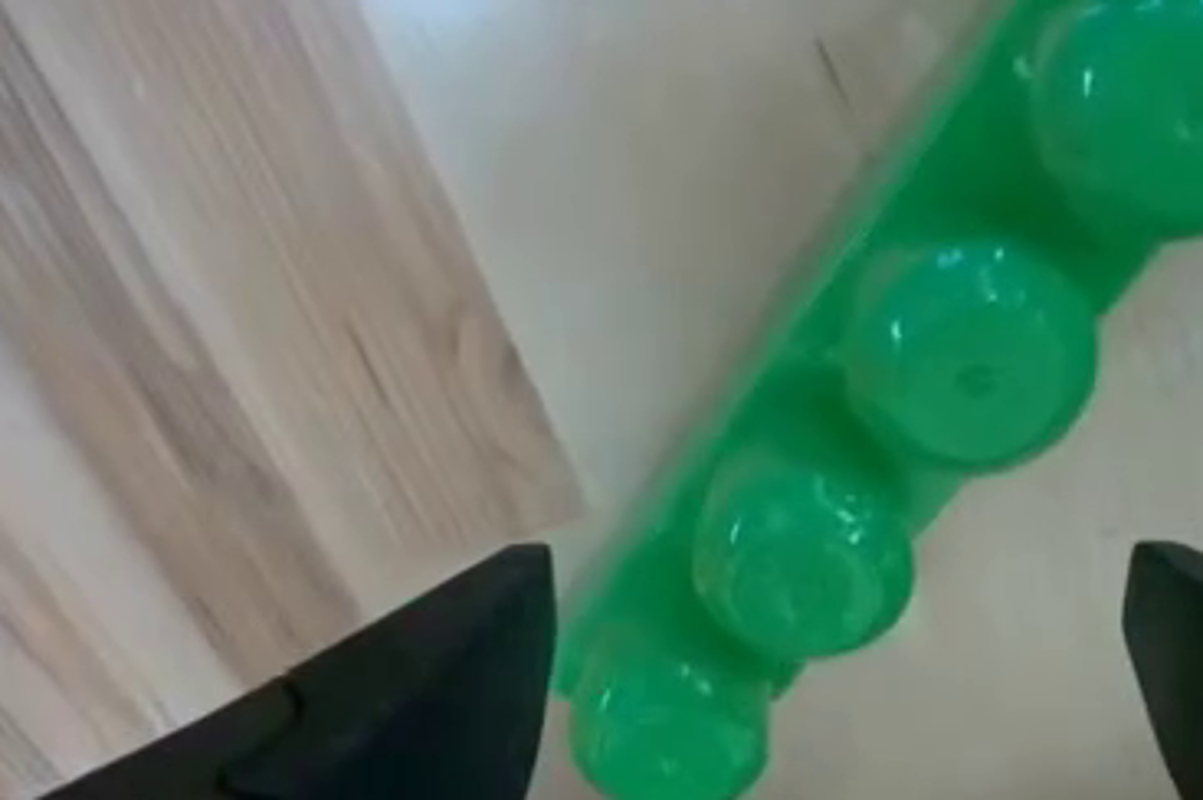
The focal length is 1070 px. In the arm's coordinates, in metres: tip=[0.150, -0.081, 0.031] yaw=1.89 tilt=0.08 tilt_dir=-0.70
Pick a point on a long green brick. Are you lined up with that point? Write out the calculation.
Long green brick: pixel (935, 381)
Going straight down, the gripper lands at: (857, 528)
Offset right in the image ≈ 0.008 m
Offset up in the image ≈ 0.018 m
Image right, in the arm's axes = (cos(yaw), sin(yaw)) = (cos(1.89), sin(1.89)) = (-0.314, 0.949)
Image up, in the arm's axes = (-sin(yaw), cos(yaw)) = (-0.949, -0.314)
Move = offset right * image right + offset up * image up = 0.008 * (-0.314, 0.949) + 0.018 * (-0.949, -0.314) = (-0.020, 0.002) m
New position = tip + move = (0.150, -0.081) + (-0.020, 0.002) = (0.130, -0.079) m
Distance to move = sqrt((-0.020)^2 + 0.002^2) = 0.02010 m
Lined up (within 0.02 m)? 0.02010 >= 0.02, so no
